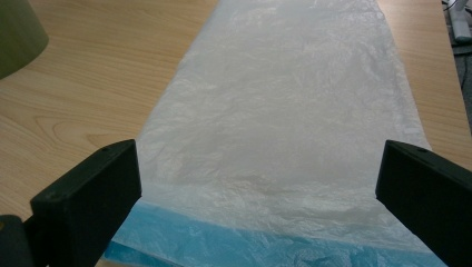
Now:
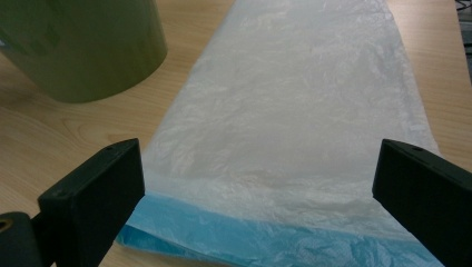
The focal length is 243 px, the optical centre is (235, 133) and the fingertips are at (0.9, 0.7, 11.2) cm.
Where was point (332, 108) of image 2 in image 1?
[326, 109]
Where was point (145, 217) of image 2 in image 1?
[129, 230]
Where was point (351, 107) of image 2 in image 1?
[345, 108]
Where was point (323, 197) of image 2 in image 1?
[320, 205]
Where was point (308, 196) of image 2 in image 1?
[305, 203]
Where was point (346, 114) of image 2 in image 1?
[340, 115]
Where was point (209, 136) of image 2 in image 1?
[199, 137]
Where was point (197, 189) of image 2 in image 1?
[186, 197]
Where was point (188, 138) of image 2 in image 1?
[176, 140]
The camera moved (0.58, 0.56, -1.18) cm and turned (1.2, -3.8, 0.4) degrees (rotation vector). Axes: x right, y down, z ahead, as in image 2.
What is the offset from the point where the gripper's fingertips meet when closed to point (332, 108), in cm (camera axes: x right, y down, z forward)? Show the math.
In image 1: (326, 109)
Lens distortion: small
Corrected for the turn = (326, 109) rotated by (-1.2, 3.8, -0.4) degrees = (345, 113)
Disparity in x = 345 - 332 = 13 px
Pixels from centre = 345 - 235 = 110 px
Depth = (focal length * move right - pixels from centre * move ahead) / disparity = (243 * 0.58 - 110 * (-1.18)) / 13 = (140.94 - (-129.8)) / 13 = 270.74 / 13 = 20.8 cm
Right of the camera = (x - centre x) * depth / focal length = (332 - 235) * 20.8 / 243 = 8.3 cm
Down from the camera = (y - centre y) * depth / focal length = (108 - 133) * 20.8 / 243 = -2.1 cm
From the fingertips = (right, down, depth) - fingertips = (8.3, -2.1, 20.8) - (0.9, 0.7, 11.2) = (7.4, -2.8, 9.6) cm
Between the fingers? no
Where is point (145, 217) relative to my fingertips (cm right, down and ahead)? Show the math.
In image 1: (129, 230)
Lens distortion: small
Corrected for the turn = (129, 230) rotated by (-1.2, 3.8, -0.4) degrees = (148, 234)
Disparity in y = 234 - 217 = 17 px
Pixels from centre = 234 - 133 = 101 px
Depth = (focal length * move down - pixels from centre * move ahead) / disparity = (243 * 0.56 - 101 * (-1.18)) / 17 = (136.08 - (-119.18)) / 17 = 255.26 / 17 = 15.0 cm
Right of the camera = (x - centre x) * depth / focal length = (145 - 235) * 15.0 / 243 = -5.6 cm
Down from the camera = (y - centre y) * depth / focal length = (217 - 133) * 15.0 / 243 = 5.2 cm
From the fingertips = (right, down, depth) - fingertips = (-5.6, 5.2, 15.0) - (0.9, 0.7, 11.2) = (-6.5, 4.5, 3.8) cm
Between the fingers? no
